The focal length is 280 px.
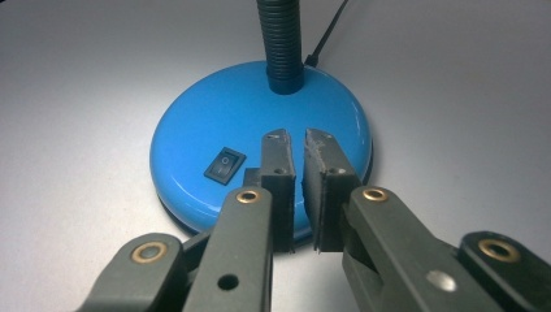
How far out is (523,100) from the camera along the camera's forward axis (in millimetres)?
195

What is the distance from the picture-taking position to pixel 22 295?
151 millimetres

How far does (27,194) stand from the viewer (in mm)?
189

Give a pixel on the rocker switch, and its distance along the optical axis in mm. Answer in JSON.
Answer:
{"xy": [224, 164], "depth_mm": 156}

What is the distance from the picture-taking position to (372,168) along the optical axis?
17.6 centimetres

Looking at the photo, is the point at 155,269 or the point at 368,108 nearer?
the point at 155,269

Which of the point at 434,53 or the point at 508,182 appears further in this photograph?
the point at 434,53

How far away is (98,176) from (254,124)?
0.116 m

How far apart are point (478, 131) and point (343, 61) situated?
0.112 metres

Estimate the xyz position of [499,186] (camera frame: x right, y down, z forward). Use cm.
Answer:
(12.9, 1.8, 16.1)

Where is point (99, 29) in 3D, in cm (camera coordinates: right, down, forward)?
(-19.3, -13.9, 30.9)

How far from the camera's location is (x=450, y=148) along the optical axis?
0.584 ft

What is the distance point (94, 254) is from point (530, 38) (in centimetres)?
35.7

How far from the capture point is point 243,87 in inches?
7.55

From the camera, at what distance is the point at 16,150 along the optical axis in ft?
0.703

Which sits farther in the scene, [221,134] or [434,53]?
[434,53]

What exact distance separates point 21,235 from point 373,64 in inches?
10.77

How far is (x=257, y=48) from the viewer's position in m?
0.257
